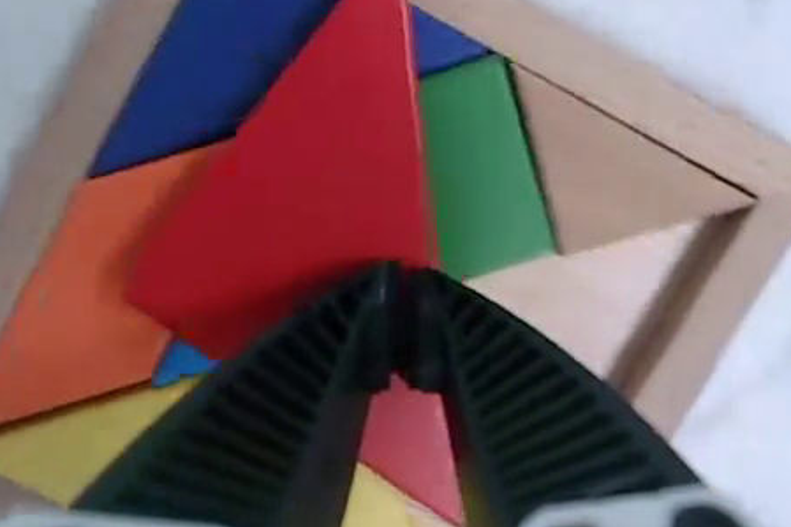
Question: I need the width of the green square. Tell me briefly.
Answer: I'd put it at 18 mm.

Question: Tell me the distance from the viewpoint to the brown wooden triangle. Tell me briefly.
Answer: Maybe 136 mm.

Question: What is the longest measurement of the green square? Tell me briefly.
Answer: Probably 35 mm.

